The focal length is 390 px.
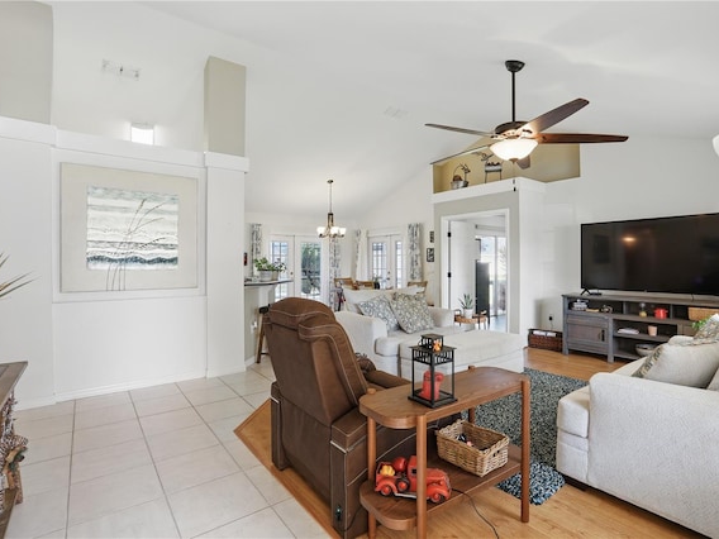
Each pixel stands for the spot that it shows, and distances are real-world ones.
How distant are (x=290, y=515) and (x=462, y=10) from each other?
3.03 metres

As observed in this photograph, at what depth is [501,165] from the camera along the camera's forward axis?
634cm

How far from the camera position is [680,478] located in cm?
165

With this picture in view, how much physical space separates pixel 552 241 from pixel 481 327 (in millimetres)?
1998

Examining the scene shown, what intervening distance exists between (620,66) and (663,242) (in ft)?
8.96

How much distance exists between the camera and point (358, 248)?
9634mm

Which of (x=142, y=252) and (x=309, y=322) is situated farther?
(x=142, y=252)

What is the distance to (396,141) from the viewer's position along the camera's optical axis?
701 centimetres

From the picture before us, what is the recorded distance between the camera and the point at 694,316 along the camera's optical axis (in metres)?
3.96

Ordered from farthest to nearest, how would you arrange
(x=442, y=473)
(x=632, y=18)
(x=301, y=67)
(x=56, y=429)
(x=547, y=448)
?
1. (x=301, y=67)
2. (x=56, y=429)
3. (x=547, y=448)
4. (x=632, y=18)
5. (x=442, y=473)

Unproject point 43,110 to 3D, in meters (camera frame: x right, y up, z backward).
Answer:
(-2.68, 1.35, -3.40)

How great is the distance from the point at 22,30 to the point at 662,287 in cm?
687

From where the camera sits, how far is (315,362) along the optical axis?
5.72 feet

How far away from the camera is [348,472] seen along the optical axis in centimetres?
166

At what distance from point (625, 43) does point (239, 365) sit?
14.5 ft

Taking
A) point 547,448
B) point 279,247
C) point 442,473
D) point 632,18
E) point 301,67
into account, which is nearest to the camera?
point 442,473

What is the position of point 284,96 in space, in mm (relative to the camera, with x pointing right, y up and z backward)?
(-1029, 2379, -5366)

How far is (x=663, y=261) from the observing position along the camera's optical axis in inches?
174

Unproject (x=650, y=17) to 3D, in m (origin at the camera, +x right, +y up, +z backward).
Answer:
(1.58, 1.37, -2.03)

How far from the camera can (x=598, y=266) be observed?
16.5 ft

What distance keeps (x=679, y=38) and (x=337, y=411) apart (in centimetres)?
282

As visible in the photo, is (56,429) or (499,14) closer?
(499,14)
